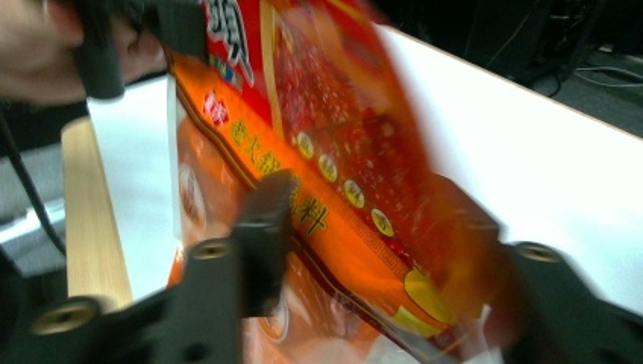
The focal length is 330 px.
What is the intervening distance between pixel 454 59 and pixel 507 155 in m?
0.222

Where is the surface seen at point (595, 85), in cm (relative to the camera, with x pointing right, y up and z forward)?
(129.3, 45.6, 153.5)

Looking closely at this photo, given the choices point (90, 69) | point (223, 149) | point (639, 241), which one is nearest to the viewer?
point (223, 149)

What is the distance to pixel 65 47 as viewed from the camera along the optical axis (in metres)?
0.185

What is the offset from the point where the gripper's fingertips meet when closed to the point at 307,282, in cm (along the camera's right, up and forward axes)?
(-1.4, -2.6, 0.1)

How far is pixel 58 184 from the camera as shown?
1.291 meters

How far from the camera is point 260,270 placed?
7.8cm

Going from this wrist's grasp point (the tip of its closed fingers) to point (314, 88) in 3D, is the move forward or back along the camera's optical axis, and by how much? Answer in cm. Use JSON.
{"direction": "back", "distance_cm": 1.8}

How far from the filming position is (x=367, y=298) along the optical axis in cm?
9.5

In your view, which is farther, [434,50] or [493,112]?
[434,50]

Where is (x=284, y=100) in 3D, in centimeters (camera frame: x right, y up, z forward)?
(-1.1, 2.5, 10.3)

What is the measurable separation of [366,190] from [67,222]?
1.194 feet

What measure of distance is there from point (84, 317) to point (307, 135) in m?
0.069

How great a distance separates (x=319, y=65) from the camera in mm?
92

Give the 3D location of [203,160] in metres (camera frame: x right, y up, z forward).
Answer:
(-0.052, 0.010, 0.147)

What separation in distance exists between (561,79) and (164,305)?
1.908 metres

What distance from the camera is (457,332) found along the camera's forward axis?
84 mm

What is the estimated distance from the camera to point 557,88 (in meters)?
1.532

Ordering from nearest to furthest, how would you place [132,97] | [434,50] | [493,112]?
[493,112]
[132,97]
[434,50]

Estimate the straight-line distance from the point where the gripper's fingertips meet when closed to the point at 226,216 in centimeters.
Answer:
5.7

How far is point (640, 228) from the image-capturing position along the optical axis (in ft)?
0.891

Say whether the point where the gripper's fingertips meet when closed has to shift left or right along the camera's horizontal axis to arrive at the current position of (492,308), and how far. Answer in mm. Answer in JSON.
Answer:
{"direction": "right", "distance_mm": 31}

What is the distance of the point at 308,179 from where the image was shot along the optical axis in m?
0.104

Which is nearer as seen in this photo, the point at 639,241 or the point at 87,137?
the point at 639,241

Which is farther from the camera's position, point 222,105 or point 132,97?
point 132,97

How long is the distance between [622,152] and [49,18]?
0.478 meters
